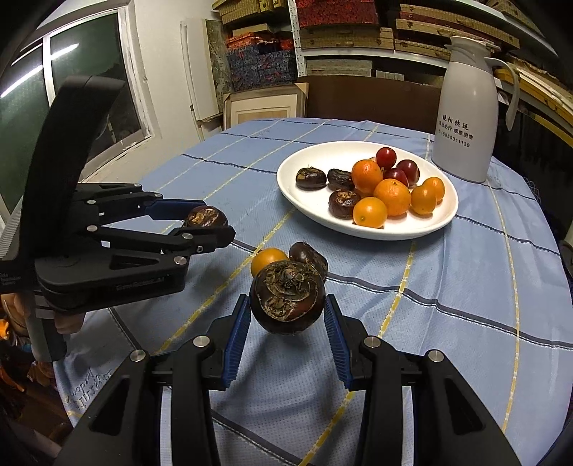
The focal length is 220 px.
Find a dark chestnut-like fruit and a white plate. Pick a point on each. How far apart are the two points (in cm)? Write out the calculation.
Dark chestnut-like fruit: pixel (287, 293), depth ≈ 10.8 cm
White plate: pixel (341, 154), depth ≈ 36.5 cm
Difference in the image plane ≈ 20.8 cm
Depth difference = 36.5 - 10.8 = 25.7 cm
Straight-line distance = √(difference in the image plane² + depth difference²) = √(20.8² + 25.7²) = 33.1 cm
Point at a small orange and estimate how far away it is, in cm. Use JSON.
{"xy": [367, 174], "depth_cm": 25.0}
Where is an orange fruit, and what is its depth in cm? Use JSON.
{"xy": [390, 191], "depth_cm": 22.5}
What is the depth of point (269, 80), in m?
1.191
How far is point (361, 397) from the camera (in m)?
0.123
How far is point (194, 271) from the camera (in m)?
0.229
